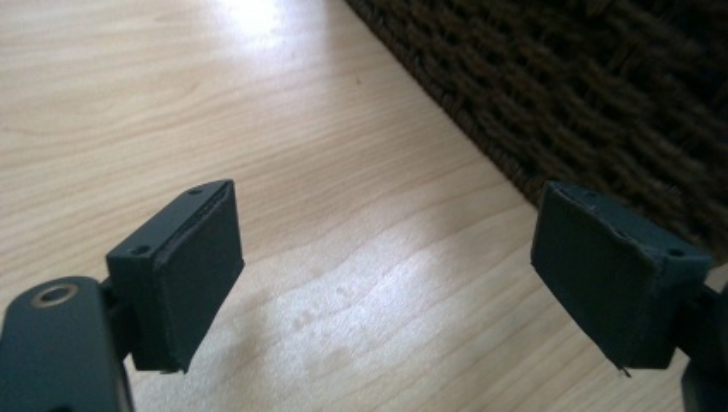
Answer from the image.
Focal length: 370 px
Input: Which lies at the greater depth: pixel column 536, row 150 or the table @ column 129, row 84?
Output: table @ column 129, row 84
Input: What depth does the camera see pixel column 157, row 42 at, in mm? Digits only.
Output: 192
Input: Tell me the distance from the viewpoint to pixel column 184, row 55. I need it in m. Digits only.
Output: 0.188
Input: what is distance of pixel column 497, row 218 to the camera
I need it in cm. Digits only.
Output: 15.2
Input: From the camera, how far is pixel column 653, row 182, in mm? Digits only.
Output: 112
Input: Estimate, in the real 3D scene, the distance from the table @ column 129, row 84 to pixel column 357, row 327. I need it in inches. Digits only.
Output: 6.0
